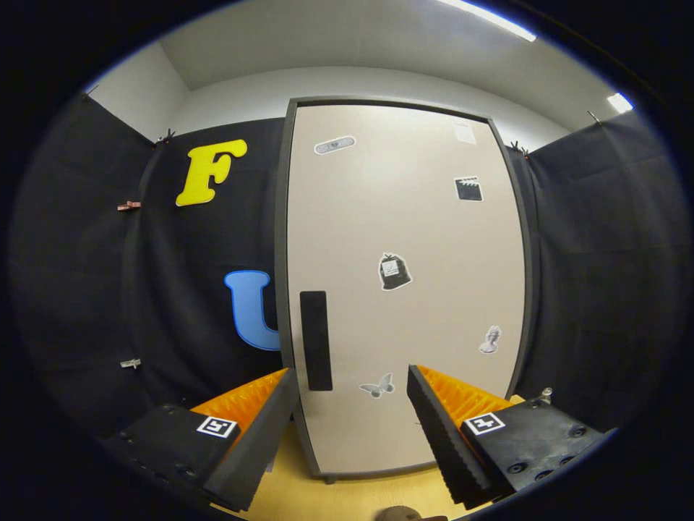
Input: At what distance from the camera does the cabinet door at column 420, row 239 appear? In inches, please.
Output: 12.4 inches, roughly.
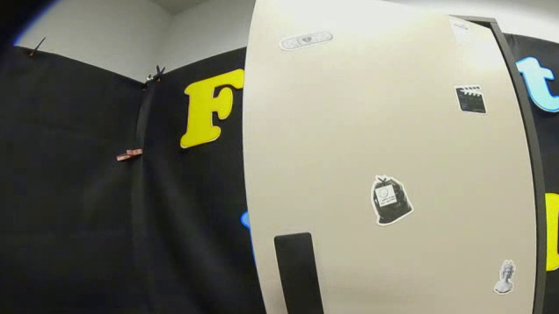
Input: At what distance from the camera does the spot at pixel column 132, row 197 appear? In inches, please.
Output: 40.8 inches, roughly.
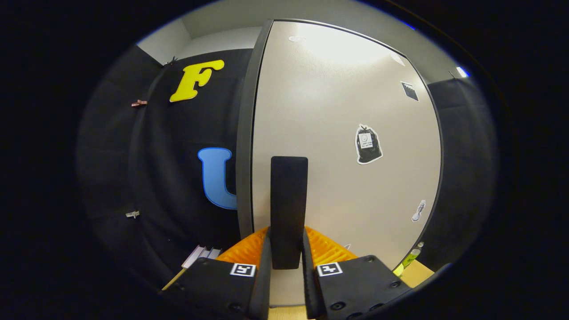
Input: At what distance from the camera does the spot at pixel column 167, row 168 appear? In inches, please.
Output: 20.7 inches, roughly.
